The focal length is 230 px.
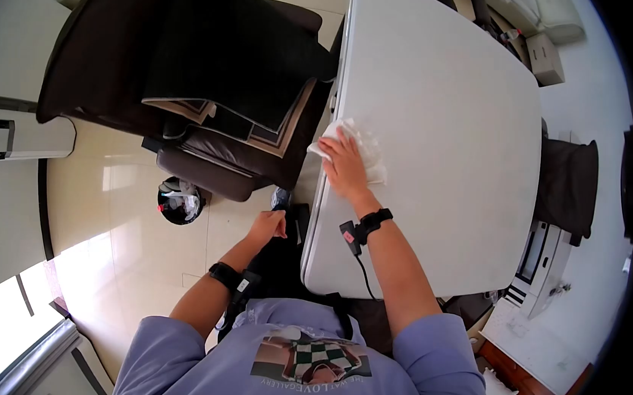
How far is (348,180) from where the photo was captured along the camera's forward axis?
0.472 meters

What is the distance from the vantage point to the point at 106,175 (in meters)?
1.814

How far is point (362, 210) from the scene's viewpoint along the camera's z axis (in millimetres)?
463

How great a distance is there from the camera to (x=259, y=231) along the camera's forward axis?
1.485 ft

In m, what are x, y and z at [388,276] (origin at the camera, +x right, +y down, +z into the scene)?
(0.120, 0.128, 0.350)

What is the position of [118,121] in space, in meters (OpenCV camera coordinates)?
(-0.517, -0.199, 0.423)

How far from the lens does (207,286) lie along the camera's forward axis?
0.354 m

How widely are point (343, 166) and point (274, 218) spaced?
180 mm

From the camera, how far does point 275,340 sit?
0.840ft

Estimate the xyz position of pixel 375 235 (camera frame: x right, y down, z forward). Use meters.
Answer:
(0.108, 0.070, 0.412)

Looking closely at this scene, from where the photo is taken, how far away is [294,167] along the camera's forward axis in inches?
32.56

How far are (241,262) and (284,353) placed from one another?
22.2 cm

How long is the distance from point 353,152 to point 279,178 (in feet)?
1.199

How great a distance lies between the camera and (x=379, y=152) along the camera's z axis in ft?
1.679

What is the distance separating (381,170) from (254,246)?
31.9 centimetres

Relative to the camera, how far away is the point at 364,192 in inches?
18.43
